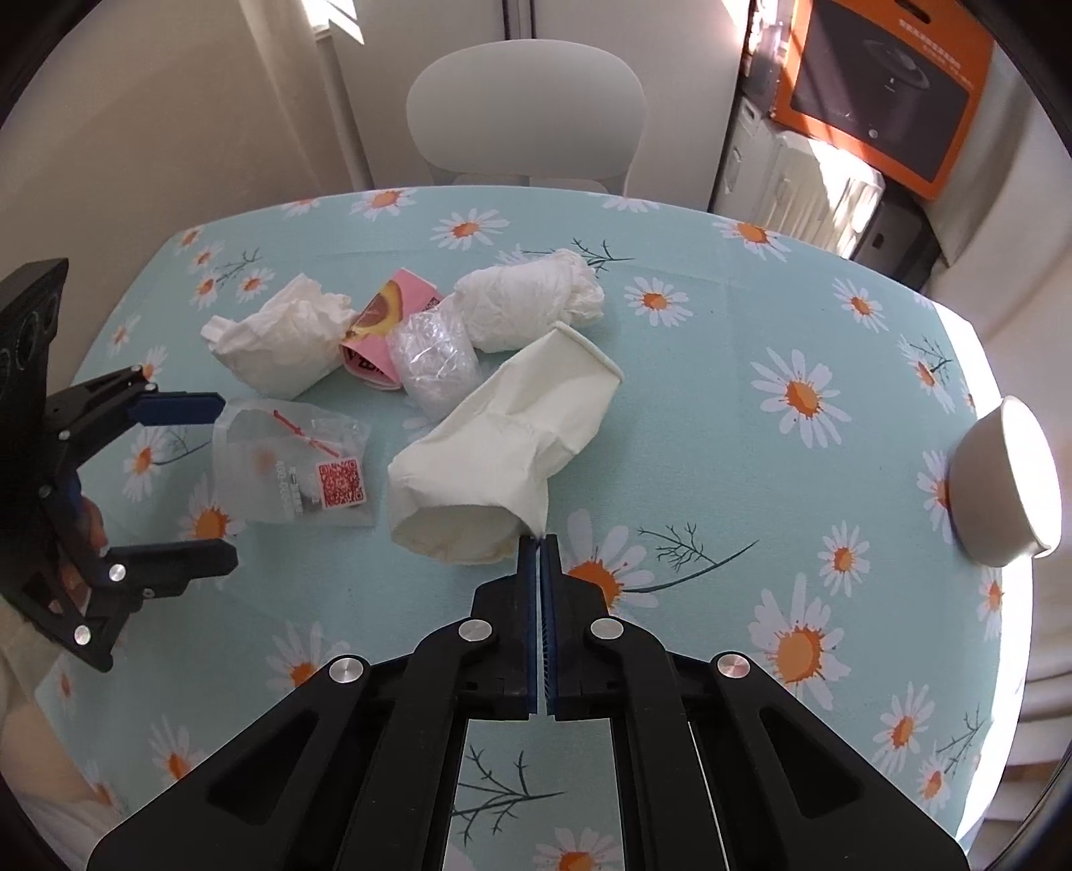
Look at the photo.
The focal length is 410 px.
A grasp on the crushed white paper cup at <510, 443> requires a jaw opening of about 1.7 inches.
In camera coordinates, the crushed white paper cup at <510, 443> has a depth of 5.2 inches.
